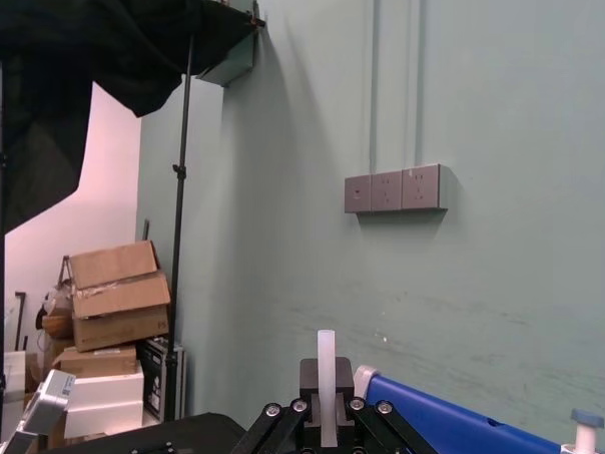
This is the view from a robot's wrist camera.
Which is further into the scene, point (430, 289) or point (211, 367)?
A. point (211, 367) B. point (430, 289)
A
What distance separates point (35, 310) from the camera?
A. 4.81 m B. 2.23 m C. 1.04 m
B
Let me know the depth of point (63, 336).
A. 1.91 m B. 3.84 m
A
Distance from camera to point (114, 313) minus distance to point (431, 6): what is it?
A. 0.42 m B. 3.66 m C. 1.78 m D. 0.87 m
D
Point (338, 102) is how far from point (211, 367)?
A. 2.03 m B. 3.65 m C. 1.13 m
C
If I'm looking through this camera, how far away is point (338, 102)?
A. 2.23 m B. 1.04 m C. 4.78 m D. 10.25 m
B
